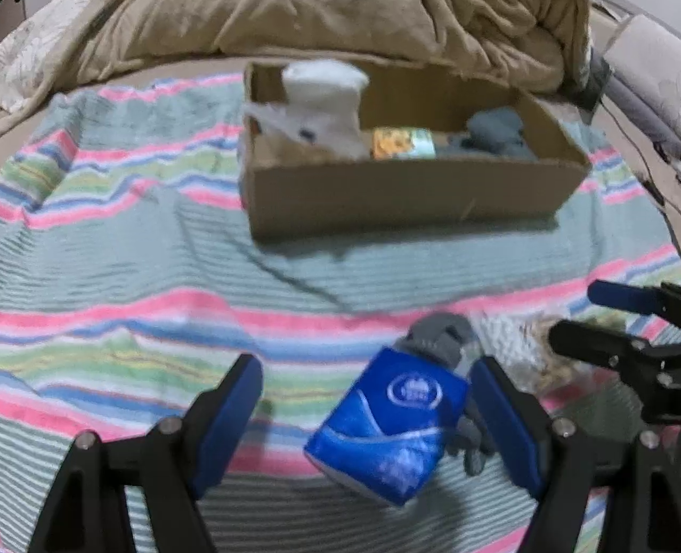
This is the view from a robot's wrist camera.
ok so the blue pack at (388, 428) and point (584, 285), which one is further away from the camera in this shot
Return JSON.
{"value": "point (584, 285)"}
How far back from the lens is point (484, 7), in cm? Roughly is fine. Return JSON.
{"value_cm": 36}
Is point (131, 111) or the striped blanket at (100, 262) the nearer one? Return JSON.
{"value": "striped blanket at (100, 262)"}
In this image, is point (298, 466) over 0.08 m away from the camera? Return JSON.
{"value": true}
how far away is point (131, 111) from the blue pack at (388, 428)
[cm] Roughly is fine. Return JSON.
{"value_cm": 36}
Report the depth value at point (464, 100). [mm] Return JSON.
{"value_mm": 255}
